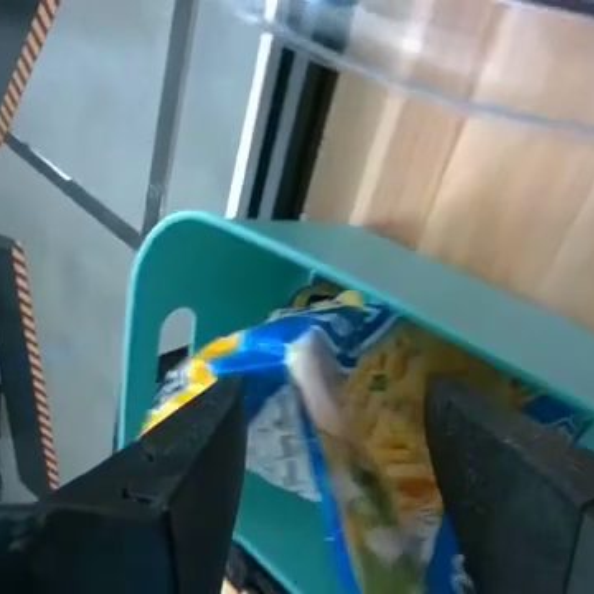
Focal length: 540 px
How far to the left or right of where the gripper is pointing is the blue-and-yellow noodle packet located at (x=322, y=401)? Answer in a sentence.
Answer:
The lateral move that lines the hand up with the blue-and-yellow noodle packet located at (x=322, y=401) is 0.3 cm left.
